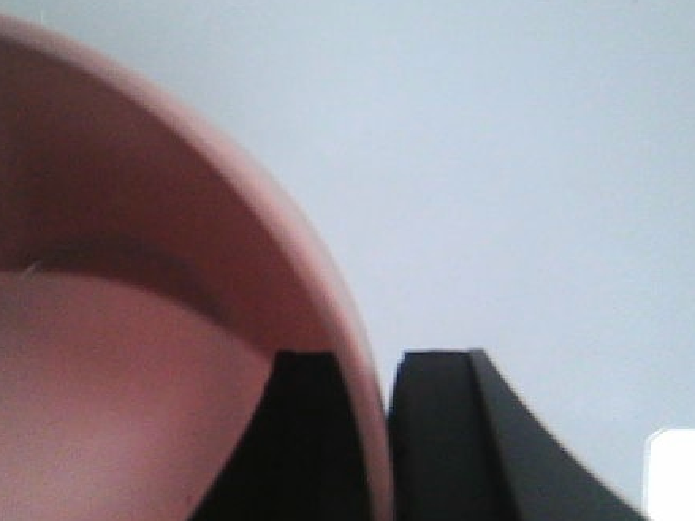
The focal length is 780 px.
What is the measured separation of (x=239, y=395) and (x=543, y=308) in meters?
0.191

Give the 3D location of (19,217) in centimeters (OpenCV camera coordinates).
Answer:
(-6.6, -0.9, 15.9)

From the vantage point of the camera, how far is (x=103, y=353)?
0.543ft

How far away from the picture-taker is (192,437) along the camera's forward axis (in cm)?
16.6

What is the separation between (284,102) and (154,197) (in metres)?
0.142

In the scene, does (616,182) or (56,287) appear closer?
(56,287)

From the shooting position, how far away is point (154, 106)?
0.880 ft

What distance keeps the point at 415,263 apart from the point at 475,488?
227 mm

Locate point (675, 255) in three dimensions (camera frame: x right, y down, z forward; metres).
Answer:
(0.146, -0.002, 0.346)

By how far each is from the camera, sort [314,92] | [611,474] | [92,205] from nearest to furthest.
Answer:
[92,205] < [314,92] < [611,474]

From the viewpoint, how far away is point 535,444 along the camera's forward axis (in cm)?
8.6

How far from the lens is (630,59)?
1.110ft

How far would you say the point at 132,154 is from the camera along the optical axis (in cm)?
14.9

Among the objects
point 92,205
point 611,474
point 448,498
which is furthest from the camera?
point 611,474

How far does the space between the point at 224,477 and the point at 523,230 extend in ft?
0.839

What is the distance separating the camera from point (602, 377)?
1.100 feet

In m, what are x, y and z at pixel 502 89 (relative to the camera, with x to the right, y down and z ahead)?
(0.065, -0.071, 0.319)

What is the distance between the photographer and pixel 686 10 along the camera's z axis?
1.139 ft

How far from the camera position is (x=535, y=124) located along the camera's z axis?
32.4cm

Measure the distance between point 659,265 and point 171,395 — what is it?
0.820 ft

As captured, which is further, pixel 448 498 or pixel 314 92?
pixel 314 92

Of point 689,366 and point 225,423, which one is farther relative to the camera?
point 689,366
